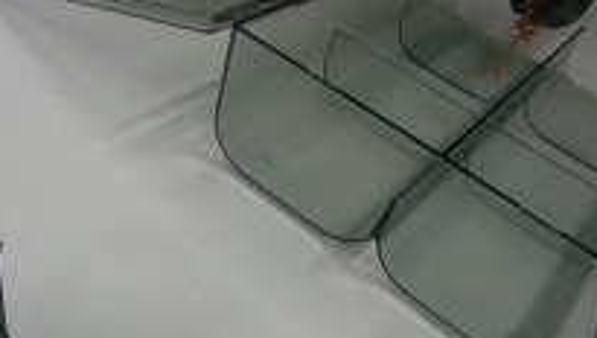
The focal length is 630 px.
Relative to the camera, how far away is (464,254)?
16.0cm

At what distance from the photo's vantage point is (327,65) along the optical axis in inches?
9.41

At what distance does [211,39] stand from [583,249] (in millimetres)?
162

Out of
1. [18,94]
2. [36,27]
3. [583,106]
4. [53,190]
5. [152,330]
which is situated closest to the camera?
[152,330]

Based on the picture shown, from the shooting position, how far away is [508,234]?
5.90 inches

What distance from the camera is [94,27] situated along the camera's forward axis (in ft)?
0.775

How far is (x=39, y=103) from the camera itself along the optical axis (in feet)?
0.643

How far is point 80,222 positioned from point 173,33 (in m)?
0.108

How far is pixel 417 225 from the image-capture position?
0.164m

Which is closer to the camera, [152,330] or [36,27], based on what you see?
[152,330]

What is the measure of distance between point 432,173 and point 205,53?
0.391 ft

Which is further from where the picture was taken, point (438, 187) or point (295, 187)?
point (295, 187)

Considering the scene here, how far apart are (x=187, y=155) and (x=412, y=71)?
11.7 centimetres

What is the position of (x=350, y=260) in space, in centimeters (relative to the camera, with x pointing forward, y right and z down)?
(18.2, 1.5, 2.7)

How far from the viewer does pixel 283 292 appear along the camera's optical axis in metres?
0.166

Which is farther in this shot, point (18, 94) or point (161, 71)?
point (161, 71)

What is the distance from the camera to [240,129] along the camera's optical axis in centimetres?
18.6

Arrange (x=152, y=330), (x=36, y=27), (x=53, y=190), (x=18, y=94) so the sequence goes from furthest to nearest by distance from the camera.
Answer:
(x=36, y=27)
(x=18, y=94)
(x=53, y=190)
(x=152, y=330)

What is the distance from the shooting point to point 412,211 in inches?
6.44

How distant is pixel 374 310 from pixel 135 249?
0.217ft

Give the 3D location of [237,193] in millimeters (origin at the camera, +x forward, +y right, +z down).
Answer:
(190, -19, 8)

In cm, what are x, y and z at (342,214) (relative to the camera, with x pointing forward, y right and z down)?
(17.8, 1.2, 1.3)

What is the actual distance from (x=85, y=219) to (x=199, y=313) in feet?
0.135
